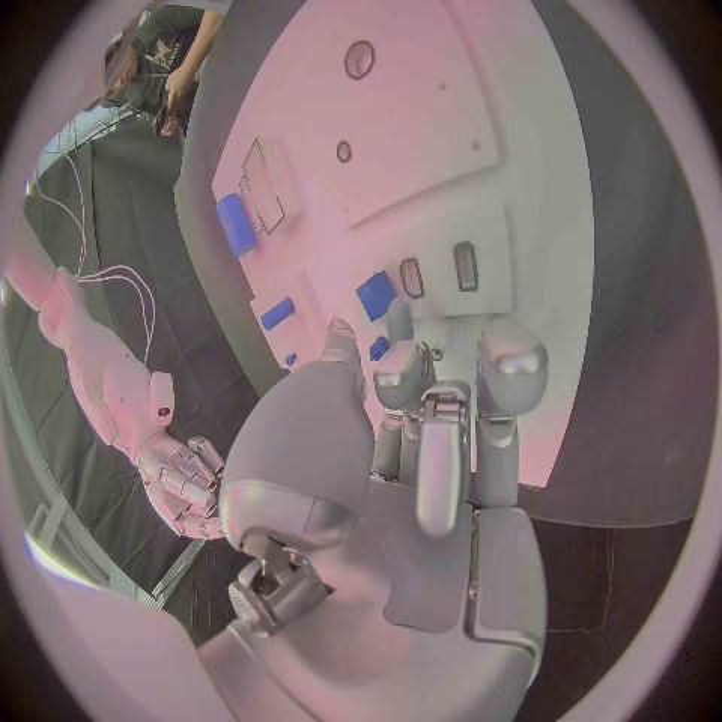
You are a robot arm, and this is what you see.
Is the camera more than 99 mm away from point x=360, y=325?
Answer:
yes
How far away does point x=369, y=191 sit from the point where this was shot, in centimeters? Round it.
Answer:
around 11 cm
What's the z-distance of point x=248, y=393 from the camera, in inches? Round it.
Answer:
around 42 in
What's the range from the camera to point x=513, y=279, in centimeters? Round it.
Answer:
around 9 cm
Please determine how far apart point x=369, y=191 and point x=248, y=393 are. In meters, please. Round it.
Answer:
around 1.18 m
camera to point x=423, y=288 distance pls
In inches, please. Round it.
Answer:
around 5 in
